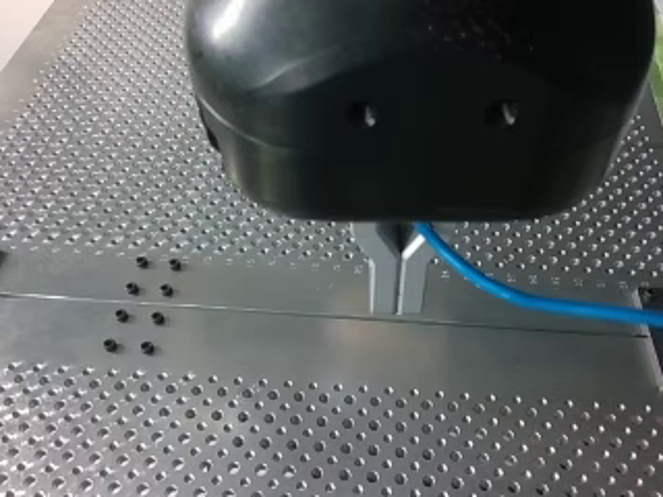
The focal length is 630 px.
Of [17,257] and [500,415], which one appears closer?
[500,415]

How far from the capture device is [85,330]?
532 millimetres

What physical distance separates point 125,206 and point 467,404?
1.247 ft

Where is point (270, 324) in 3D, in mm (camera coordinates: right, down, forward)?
(-52, 64, 535)

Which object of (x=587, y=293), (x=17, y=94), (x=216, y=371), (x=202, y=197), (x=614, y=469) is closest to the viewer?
(x=614, y=469)

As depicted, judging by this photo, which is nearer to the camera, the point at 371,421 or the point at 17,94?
the point at 371,421

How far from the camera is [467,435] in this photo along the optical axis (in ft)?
1.527

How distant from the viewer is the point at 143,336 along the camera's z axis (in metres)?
0.527

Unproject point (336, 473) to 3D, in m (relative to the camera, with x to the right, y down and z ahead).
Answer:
(0.004, 0.161, 0.447)

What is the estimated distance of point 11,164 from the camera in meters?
0.674

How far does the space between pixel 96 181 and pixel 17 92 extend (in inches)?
7.95

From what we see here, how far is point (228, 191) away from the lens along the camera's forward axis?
64.8 centimetres

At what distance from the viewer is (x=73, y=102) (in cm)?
74.8

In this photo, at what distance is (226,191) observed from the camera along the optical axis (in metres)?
0.648

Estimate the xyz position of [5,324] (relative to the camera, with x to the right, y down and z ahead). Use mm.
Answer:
(-273, 64, 536)

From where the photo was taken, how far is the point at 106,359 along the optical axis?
1.682ft

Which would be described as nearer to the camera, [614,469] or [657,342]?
[614,469]

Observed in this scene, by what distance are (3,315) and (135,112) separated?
0.292 meters

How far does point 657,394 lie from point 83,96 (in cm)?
67.6

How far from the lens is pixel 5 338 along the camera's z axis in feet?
1.728

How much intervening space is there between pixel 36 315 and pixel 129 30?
0.468 m

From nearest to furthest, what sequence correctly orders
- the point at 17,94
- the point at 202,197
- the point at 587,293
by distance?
the point at 587,293
the point at 202,197
the point at 17,94

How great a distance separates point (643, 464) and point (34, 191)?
23.64 inches
